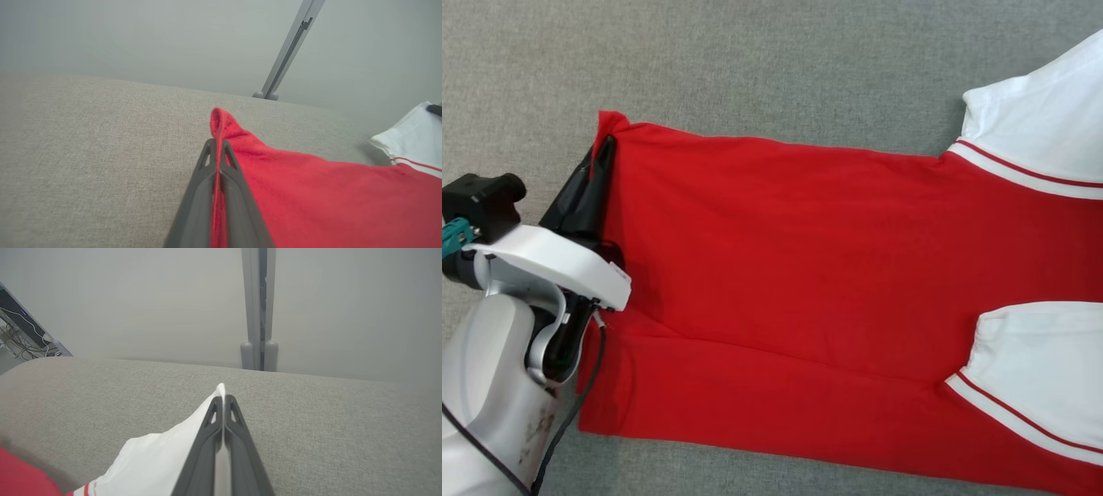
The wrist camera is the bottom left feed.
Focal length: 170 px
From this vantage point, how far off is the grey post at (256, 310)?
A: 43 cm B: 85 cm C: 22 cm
A
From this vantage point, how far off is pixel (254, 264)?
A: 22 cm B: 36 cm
B
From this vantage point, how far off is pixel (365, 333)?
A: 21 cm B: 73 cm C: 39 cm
C
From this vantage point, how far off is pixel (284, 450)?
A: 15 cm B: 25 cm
A
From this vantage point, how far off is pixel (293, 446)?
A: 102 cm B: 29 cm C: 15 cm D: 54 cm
C
